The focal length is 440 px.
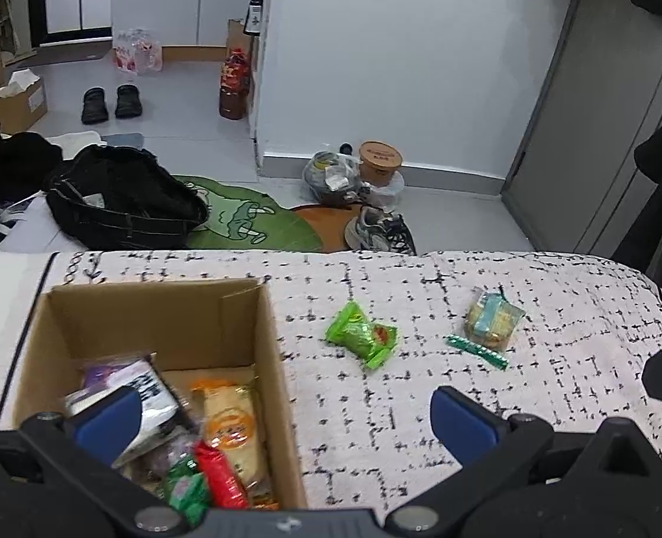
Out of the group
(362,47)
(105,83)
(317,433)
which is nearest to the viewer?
(317,433)

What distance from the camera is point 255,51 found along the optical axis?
1436mm

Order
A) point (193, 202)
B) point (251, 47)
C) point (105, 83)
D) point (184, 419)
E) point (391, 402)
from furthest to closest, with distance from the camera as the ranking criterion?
point (105, 83)
point (251, 47)
point (193, 202)
point (391, 402)
point (184, 419)

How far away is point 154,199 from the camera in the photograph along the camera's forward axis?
0.97 m

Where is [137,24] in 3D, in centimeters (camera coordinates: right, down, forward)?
(-100.6, -134.0, 194.5)

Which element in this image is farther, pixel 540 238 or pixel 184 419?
pixel 540 238

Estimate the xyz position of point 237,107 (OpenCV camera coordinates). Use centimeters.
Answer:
(-35.4, -63.5, 161.3)

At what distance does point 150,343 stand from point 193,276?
11.5cm

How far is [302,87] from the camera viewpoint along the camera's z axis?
1270 millimetres

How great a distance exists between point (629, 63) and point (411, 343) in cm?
116.0

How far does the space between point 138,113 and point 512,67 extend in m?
1.42

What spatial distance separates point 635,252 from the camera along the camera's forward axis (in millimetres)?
680

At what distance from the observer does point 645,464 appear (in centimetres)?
6.7

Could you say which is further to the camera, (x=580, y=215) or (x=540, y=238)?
(x=540, y=238)

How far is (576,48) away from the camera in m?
1.14

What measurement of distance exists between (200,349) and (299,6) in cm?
112.1

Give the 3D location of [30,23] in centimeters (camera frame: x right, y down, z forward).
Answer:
(-194.1, -167.9, 208.2)

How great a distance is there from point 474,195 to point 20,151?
1.56 meters

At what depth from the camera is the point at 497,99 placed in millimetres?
1351

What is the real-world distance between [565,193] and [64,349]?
1418 mm

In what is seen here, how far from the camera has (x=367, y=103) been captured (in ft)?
4.37

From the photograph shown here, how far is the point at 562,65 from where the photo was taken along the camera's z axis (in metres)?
1.22

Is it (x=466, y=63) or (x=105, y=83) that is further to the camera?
(x=105, y=83)
